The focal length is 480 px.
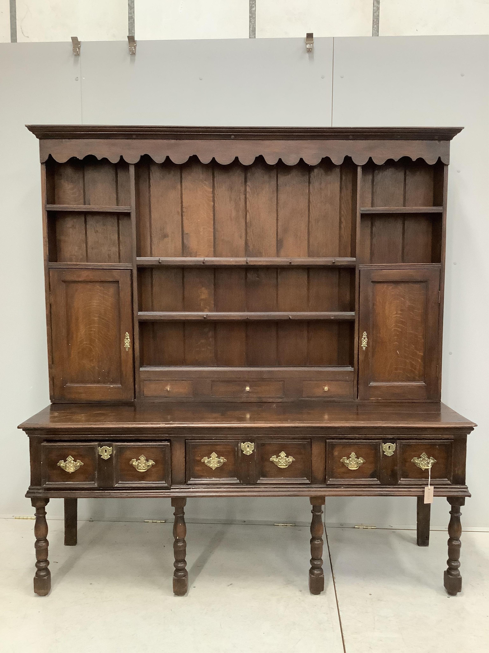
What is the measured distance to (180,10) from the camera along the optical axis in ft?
9.44

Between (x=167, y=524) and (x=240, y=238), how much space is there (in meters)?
1.89

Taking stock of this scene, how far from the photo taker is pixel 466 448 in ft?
9.22

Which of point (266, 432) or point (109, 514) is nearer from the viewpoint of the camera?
point (266, 432)

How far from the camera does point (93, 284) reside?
8.68 feet

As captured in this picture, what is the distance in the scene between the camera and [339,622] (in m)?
2.21

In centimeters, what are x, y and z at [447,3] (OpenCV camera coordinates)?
(122, -193, 286)

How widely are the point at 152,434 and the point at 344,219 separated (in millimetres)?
1587

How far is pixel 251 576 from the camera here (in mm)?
2562

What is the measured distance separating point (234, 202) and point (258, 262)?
1.31ft

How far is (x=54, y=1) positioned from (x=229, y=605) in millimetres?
3554

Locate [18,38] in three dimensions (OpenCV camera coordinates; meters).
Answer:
(-1.38, -1.76, 2.93)

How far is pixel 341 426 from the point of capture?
2314 millimetres

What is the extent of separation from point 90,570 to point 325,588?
1.26 m

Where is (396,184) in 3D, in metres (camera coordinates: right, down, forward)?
(0.87, -0.81, 2.73)

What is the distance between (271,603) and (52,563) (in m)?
1.25

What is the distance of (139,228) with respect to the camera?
107 inches

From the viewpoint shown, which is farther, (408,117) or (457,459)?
(408,117)

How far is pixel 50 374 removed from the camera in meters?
2.66

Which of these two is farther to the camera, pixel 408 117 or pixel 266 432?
pixel 408 117

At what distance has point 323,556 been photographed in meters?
2.76
